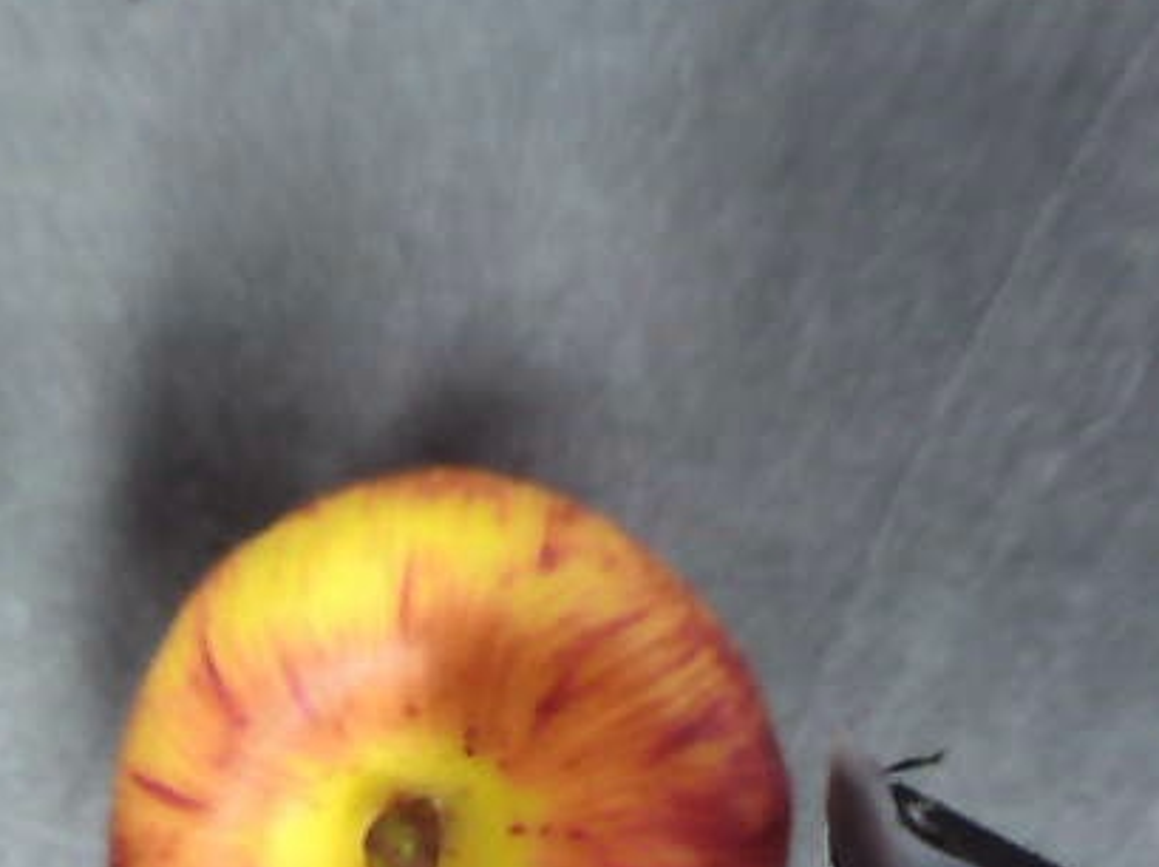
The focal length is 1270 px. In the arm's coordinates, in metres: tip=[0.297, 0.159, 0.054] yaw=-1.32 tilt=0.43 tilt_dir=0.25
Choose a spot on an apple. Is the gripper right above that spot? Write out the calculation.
Apple: pixel (451, 820)
Where the gripper would land: (398, 792)
Offset right in the image ≈ 0.005 m
Offset up in the image ≈ 0.000 m
Image right, in the arm's axes = (cos(yaw), sin(yaw)) = (cos(-1.32), sin(-1.32)) = (0.248, -0.969)
Image up, in the arm's axes = (-sin(yaw), cos(yaw)) = (0.969, 0.248)
Move = offset right × image right + offset up × image up = 0.005 × (0.248, -0.969) + 0.000 × (0.969, 0.248) = (0.001, -0.005) m
Goal = tip + move = (0.297, 0.159) + (0.001, -0.005) = (0.298, 0.154) m
Distance to move = √(0.001² + (-0.005)²) = 0.005 m
Lined up (within 0.02 m)? 0.005 < 0.02, so yes
